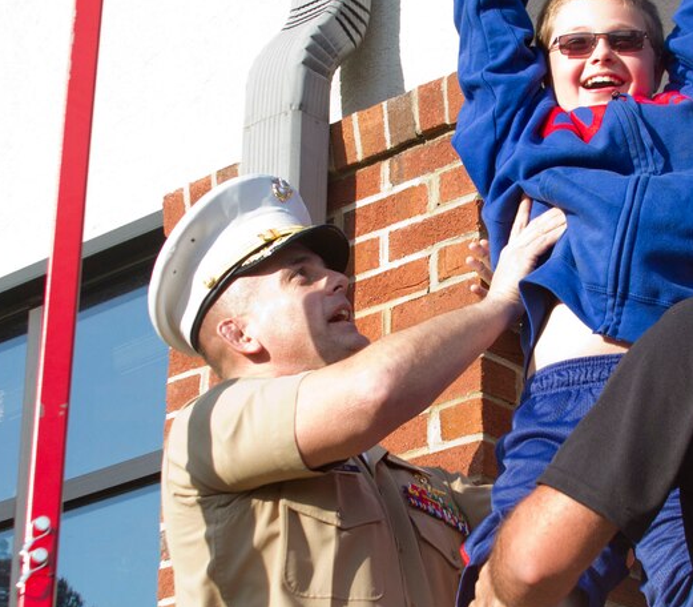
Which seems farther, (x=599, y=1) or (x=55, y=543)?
(x=599, y=1)

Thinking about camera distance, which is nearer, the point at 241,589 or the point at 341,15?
the point at 241,589

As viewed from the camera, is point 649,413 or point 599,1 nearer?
point 649,413

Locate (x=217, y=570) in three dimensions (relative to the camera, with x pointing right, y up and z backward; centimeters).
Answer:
(-22, -46, -303)

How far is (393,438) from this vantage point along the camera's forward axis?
152 inches

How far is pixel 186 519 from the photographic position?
3.13 meters

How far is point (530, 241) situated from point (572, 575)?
3.29ft

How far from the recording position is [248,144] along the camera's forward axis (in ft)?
13.8

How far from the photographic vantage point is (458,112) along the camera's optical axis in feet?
12.7

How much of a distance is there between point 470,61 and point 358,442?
3.26 feet

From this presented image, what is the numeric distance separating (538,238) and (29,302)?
2441 millimetres

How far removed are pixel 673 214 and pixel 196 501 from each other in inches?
38.8

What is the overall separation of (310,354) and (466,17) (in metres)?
0.81

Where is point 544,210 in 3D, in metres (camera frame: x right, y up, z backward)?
(0.38, 0.18, -3.33)

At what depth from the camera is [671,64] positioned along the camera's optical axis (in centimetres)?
353

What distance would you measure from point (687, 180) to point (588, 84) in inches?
14.5

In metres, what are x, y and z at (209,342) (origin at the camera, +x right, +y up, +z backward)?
(-0.26, -0.08, -3.42)

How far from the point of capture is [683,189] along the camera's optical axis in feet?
10.3

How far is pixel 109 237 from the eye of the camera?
4.95 metres

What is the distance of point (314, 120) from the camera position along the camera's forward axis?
13.7 ft

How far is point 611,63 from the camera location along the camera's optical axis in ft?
11.2

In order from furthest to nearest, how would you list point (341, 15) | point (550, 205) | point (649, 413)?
1. point (341, 15)
2. point (550, 205)
3. point (649, 413)

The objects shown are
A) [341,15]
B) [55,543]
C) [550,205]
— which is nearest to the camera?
[55,543]
